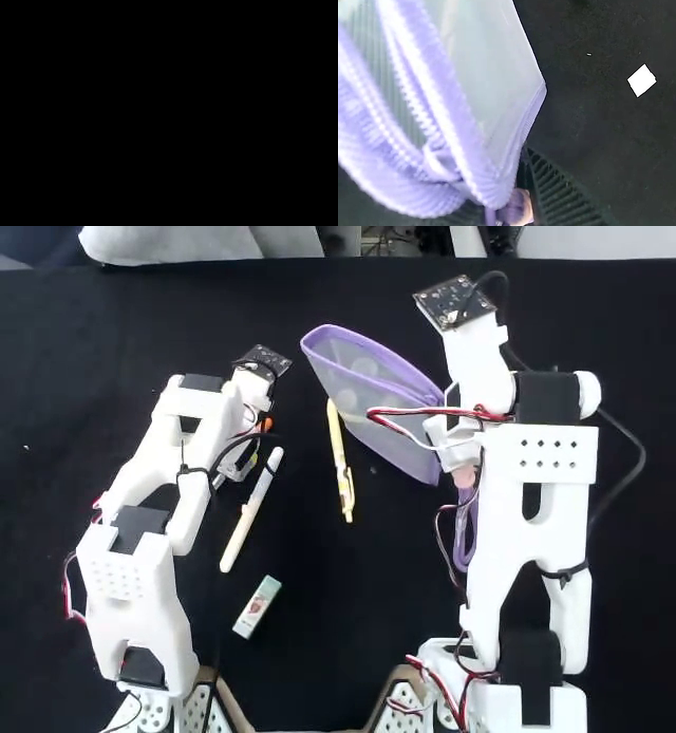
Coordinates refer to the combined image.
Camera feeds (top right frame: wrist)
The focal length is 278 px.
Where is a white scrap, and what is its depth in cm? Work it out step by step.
Location: (641, 80)
Opposite edges: (631, 88), (651, 71)
Size in the image = √((651 - 631)² + (88 - 71)²) = 26 px
Real size ≈ 2.5 cm
Distance from the camera = focal length × real size / size in the image = 278 × 2.5 / 26 = 26.7 cm
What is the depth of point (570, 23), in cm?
25.7
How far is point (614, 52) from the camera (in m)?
0.266
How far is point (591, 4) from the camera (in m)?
0.255
